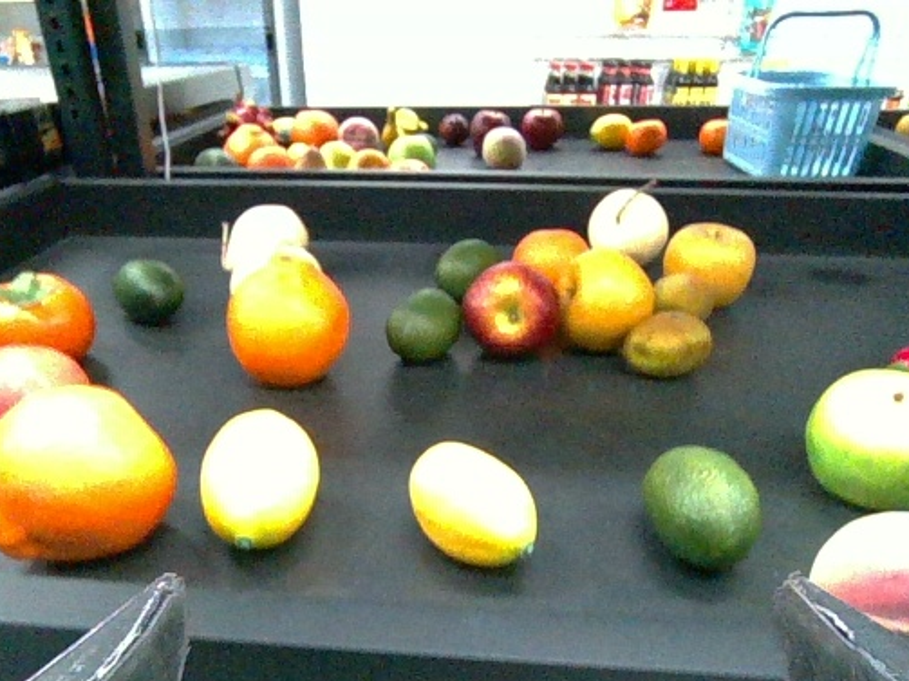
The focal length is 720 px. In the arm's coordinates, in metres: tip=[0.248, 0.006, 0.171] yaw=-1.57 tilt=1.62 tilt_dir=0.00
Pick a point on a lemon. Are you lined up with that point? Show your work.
Lemon: at (261, 461)
Going straight down, the gripper lands: below the image
Gap right in the image ≈ -0.096 m
Gap up in the image ≈ 0.262 m
Image right, in the arm's axes = (cos(yaw), sin(yaw)) = (cos(-1.57), sin(-1.57)) = (0.001, -1.000)
Image up, in the arm's axes = (-sin(yaw), cos(yaw)) = (1.000, 0.001)
Move = gap right × image right + gap up × image up = -0.096 × (0.001, -1.000) + 0.262 × (1.000, 0.001) = (0.262, 0.096) m
Target = tip + move = (0.248, 0.006) + (0.262, 0.096) = (0.510, 0.102) m
Length of the move = √(0.262² + 0.096²) = 0.279 m
Lined up (within 0.02 m)? 0.279 ≥ 0.02, so no
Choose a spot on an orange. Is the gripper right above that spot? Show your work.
Orange: at (76, 474)
Going straight down, the gripper lands: below the image
Gap right in the image ≈ -0.179 m
Gap up in the image ≈ 0.227 m
Image right, in the arm's axes = (cos(yaw), sin(yaw)) = (cos(-1.57), sin(-1.57)) = (0.001, -1.000)
Image up, in the arm's axes = (-sin(yaw), cos(yaw)) = (1.000, 0.001)
Move = gap right × image right + gap up × image up = -0.179 × (0.001, -1.000) + 0.227 × (1.000, 0.001) = (0.227, 0.179) m
Target = tip + move = (0.248, 0.006) + (0.227, 0.179) = (0.475, 0.185) m
Length of the move = √(0.227² + 0.179²) = 0.289 m
Lined up (within 0.02 m)? 0.289 ≥ 0.02, so no
